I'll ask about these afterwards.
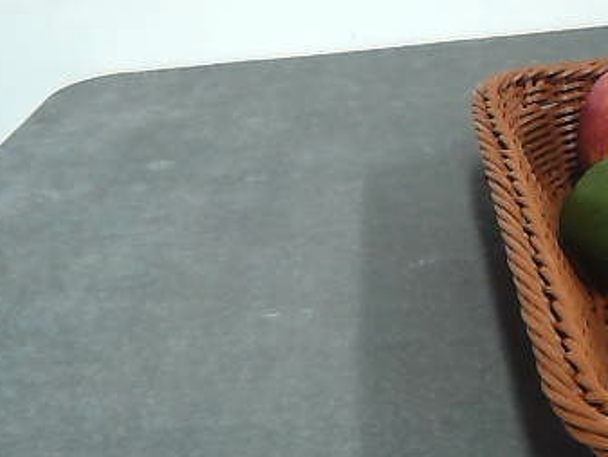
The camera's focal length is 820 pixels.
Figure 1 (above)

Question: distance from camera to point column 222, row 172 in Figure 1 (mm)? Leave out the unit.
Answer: 522

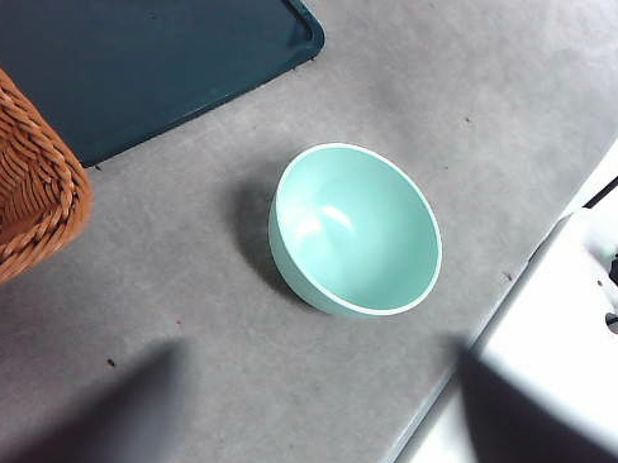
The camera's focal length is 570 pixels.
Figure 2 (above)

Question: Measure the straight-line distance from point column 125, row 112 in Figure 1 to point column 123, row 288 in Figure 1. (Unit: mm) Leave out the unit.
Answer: 286

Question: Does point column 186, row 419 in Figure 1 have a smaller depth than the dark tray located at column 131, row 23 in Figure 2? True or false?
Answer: True

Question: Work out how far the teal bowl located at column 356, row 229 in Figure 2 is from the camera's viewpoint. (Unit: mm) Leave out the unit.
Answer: 420

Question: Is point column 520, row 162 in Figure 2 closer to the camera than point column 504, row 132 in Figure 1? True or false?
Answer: False

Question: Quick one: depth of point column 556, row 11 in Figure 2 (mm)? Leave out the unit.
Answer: 726

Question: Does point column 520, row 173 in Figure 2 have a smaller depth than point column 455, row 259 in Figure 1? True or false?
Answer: False

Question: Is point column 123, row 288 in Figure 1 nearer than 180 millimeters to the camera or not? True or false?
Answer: False

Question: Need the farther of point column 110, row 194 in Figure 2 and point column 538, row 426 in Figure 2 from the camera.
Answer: point column 110, row 194 in Figure 2

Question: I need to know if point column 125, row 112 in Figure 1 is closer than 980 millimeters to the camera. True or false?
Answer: True

